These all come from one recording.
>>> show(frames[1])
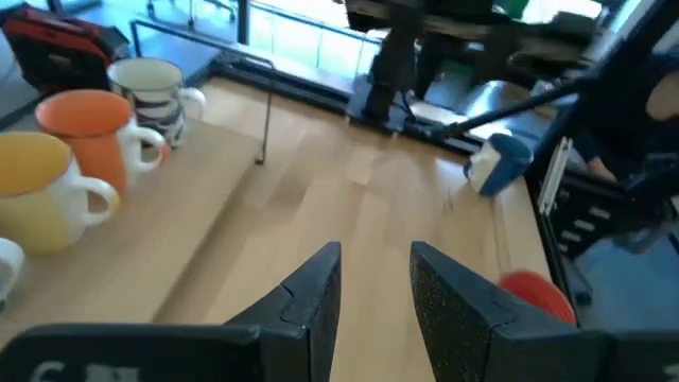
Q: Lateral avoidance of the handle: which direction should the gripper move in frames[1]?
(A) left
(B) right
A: (B) right
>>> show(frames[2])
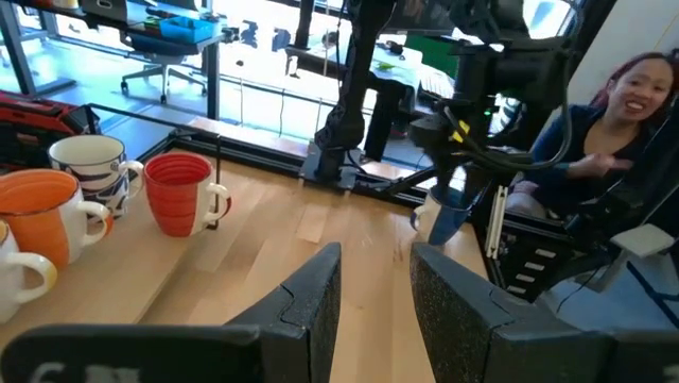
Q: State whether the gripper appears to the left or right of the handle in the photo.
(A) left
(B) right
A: (B) right
